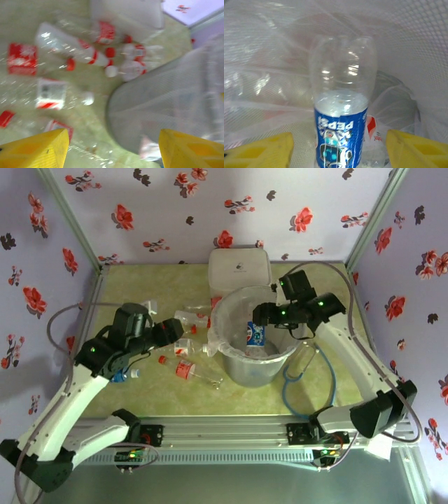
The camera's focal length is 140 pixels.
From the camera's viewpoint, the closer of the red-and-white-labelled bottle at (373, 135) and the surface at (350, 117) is the surface at (350, 117).
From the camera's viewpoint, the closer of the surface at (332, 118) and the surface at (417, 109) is the surface at (332, 118).
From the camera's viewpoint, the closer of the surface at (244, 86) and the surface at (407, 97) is the surface at (244, 86).
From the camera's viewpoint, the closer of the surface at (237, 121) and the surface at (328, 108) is the surface at (328, 108).
